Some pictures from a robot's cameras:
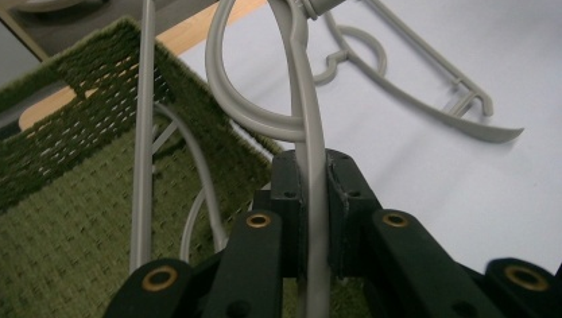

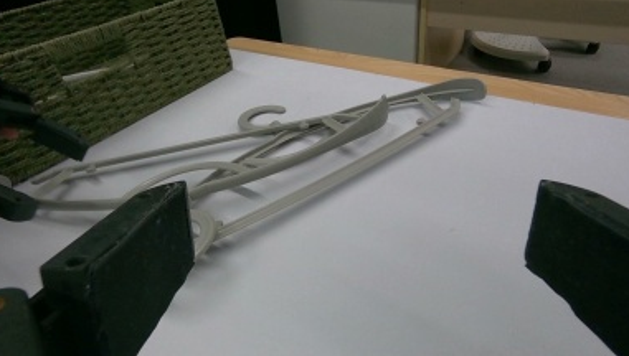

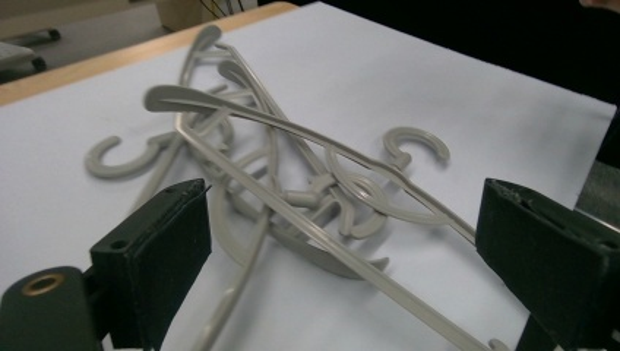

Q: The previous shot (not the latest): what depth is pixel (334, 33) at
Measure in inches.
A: 65.0 in.
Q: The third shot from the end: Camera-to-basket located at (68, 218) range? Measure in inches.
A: 11.8 in.
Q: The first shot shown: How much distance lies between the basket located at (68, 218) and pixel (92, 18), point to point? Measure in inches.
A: 64.1 in.
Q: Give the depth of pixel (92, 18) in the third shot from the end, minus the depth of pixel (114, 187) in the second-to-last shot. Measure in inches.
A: 44.6 in.
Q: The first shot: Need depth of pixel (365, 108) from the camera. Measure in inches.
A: 14.3 in.
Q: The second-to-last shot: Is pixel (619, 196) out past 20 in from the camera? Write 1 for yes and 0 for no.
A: 0
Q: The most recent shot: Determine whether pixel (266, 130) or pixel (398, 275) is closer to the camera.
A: Pixel (398, 275).
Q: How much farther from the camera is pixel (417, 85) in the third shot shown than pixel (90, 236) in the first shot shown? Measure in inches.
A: 4.7 in.
